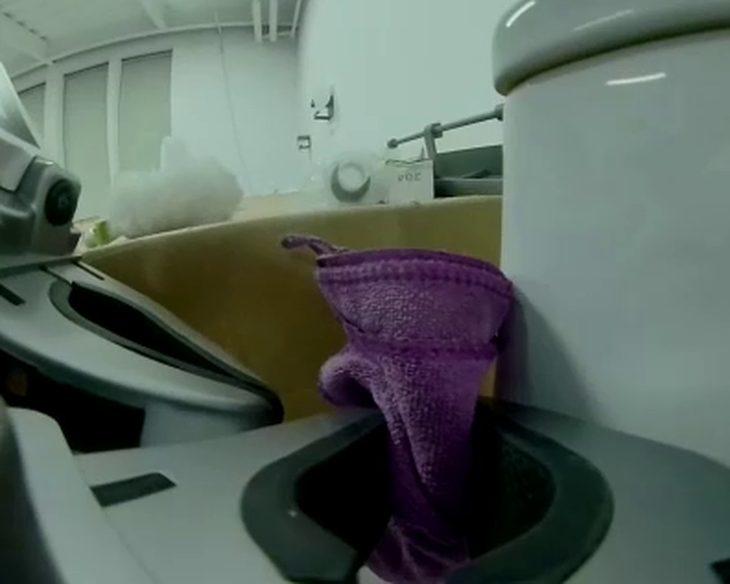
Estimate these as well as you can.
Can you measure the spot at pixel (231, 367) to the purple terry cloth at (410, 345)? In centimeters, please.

Roughly 6.8 centimeters.

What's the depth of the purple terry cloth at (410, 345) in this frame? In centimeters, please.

Roughly 8.5 centimeters.

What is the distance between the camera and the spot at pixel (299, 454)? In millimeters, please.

Roughly 70 millimeters.

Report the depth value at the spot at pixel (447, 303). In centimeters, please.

Roughly 8.6 centimeters.

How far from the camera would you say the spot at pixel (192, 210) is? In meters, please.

Roughly 0.211 meters.

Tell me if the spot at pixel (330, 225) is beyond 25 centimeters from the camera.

No.

